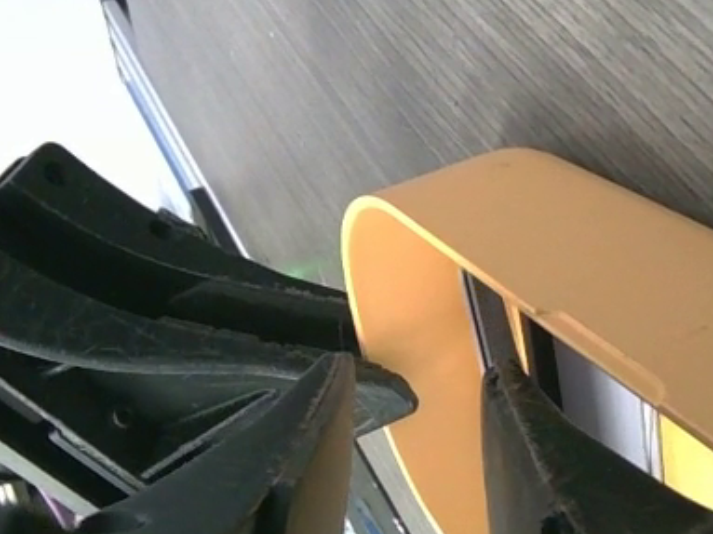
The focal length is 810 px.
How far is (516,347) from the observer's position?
18.9 cm

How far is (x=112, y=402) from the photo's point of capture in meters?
0.23

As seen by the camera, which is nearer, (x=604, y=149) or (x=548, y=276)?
(x=548, y=276)

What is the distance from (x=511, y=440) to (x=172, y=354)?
12.5 cm

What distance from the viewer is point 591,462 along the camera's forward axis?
8.9cm

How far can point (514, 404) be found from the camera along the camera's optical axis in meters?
0.11

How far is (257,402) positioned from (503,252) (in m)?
0.10

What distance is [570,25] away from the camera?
15.2 centimetres

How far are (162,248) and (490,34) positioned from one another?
10.9 centimetres

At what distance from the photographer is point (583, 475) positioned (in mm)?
84

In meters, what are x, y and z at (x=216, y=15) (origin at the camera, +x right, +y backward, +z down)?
(-0.065, -0.388, -0.119)

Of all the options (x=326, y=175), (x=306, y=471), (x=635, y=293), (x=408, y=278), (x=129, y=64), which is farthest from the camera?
(x=129, y=64)

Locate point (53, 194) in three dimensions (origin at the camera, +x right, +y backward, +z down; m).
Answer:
(-0.082, -0.229, -0.020)

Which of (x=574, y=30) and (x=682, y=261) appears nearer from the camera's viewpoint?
(x=682, y=261)

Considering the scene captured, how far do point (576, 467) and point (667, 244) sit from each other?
5.8 centimetres

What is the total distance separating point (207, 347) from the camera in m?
0.21

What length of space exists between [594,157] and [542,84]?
20mm

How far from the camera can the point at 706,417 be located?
0.315ft

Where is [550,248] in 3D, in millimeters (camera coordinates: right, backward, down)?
(33, -135, -3)

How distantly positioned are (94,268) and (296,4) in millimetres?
118

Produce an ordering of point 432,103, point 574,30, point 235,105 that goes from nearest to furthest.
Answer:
1. point 574,30
2. point 432,103
3. point 235,105

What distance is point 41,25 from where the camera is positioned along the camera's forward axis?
26.58 inches

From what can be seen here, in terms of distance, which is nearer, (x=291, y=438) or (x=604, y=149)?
(x=291, y=438)
